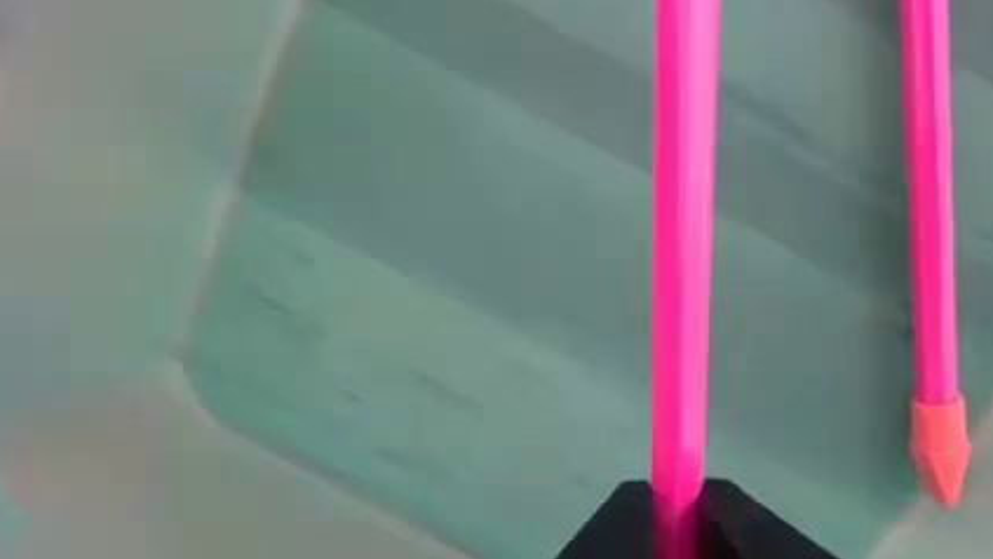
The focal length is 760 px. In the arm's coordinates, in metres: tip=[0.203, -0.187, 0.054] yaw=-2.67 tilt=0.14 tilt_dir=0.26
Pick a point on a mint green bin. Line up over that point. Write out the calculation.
Mint green bin: pixel (259, 414)
Where the gripper would land: (702, 369)
Error right in the picture: about -0.108 m
Error up in the picture: about -0.016 m
Picture right, in the arm's axes = (cos(yaw), sin(yaw)) = (cos(-2.67), sin(-2.67)) = (-0.891, -0.454)
Picture up, in the arm's axes = (-sin(yaw), cos(yaw)) = (0.454, -0.891)
Move = error right * picture right + error up * picture up = -0.108 * (-0.891, -0.454) + (-0.016) * (0.454, -0.891) = (0.089, 0.063) m
Target = tip + move = (0.203, -0.187) + (0.089, 0.063) = (0.292, -0.124) m
Distance to move = sqrt(0.089^2 + 0.063^2) = 0.109 m
Already lined up (within 0.02 m)? 0.109 >= 0.02, so no
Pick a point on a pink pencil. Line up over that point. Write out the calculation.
Pink pencil: pixel (937, 407)
Where the gripper would land: (702, 369)
Error right in the picture: about 0.049 m
Error up in the picture: about -0.004 m
Picture right, in the arm's axes = (cos(yaw), sin(yaw)) = (cos(-2.67), sin(-2.67)) = (-0.891, -0.454)
Picture up, in the arm's axes = (-sin(yaw), cos(yaw)) = (0.454, -0.891)
Move = error right * picture right + error up * picture up = 0.049 * (-0.891, -0.454) + (-0.004) * (0.454, -0.891) = (-0.045, -0.019) m
Target = tip + move = (0.203, -0.187) + (-0.045, -0.019) = (0.158, -0.206) m
Distance to move = sqrt((-0.045)^2 + (-0.019)^2) = 0.049 m
Already lined up (within 0.02 m)? 0.049 >= 0.02, so no
